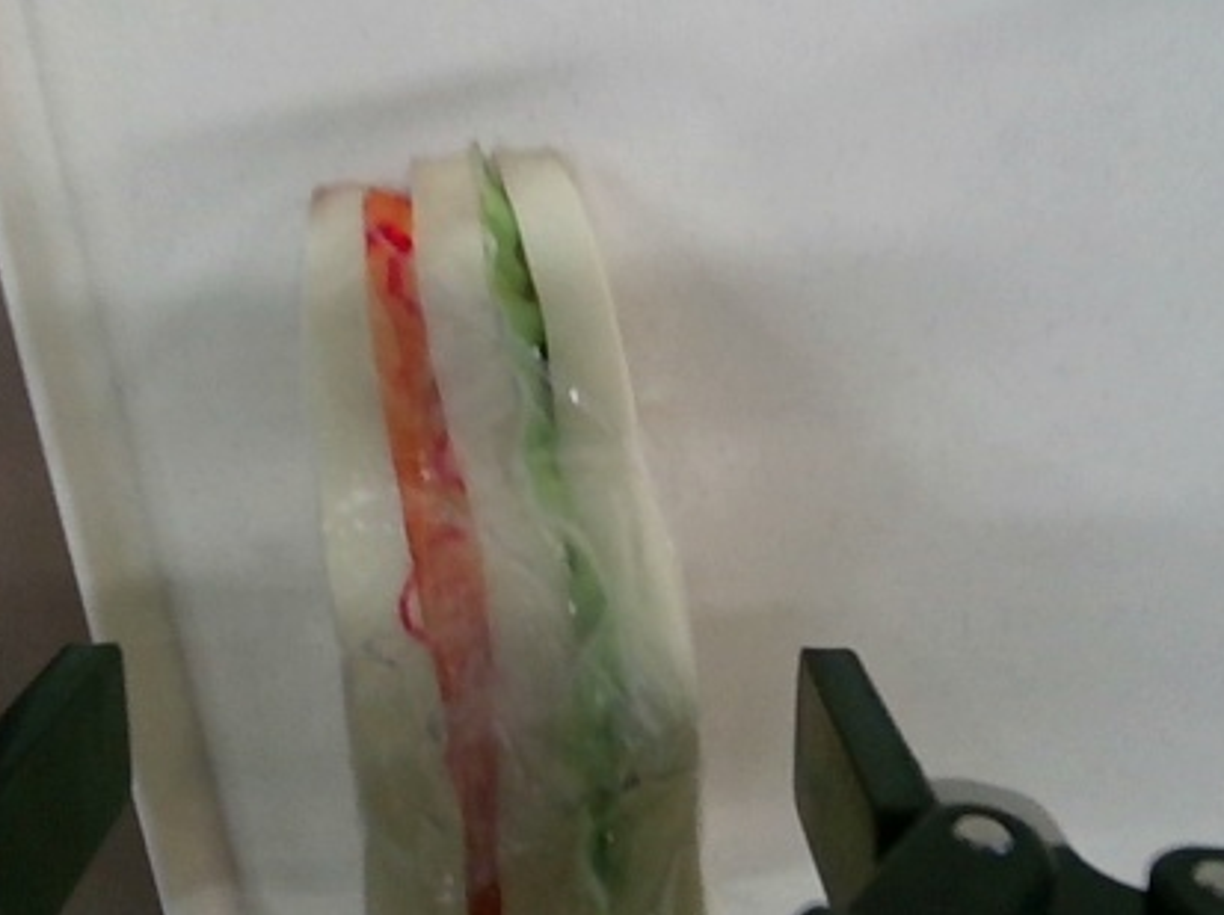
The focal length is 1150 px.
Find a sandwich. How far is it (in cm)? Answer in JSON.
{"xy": [508, 552], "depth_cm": 16.3}
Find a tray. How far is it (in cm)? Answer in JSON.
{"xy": [1026, 16], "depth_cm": 19.1}
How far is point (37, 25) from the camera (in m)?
0.22
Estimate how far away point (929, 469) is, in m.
0.21
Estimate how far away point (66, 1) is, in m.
0.21
